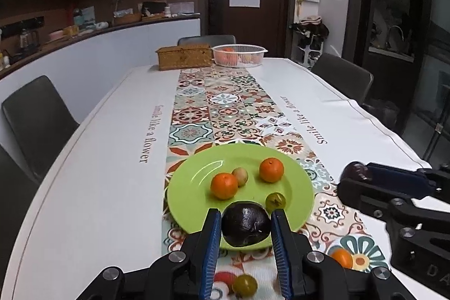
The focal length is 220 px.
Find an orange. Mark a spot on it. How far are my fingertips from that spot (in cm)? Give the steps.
Where the fingertips would meet: at (245, 216), depth ~ 13.1 cm
Orange: at (271, 169), depth ~ 35.0 cm
Forward = object depth - fingertip depth = 35.0 - 13.1 = 21.9 cm
Right of the fingertips ~ 4.0 cm
Down from the fingertips ~ -1.7 cm
Distance = sqrt(forward**2 + right**2 + down**2) = sqrt(21.9**2 + 4.0**2 + (-1.7)**2) = 22.3 cm
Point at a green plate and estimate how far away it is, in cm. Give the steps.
Position in the image: (190, 197)
Opposite edges: (168, 189), (312, 186)
Size in pixels = sqrt((312 - 168)**2 + (189 - 186)**2) = 144 px
Actual size ~ 22.3 cm
Distance from the camera = focal length * actual size / size in pixels = 220 * 22.3 / 144 = 34.1 cm
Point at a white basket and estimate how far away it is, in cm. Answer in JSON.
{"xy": [237, 56], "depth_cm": 93.0}
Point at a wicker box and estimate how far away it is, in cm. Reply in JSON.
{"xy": [192, 56], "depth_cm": 94.3}
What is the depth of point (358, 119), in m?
0.59
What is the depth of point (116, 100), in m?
0.67
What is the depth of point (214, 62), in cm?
104.4
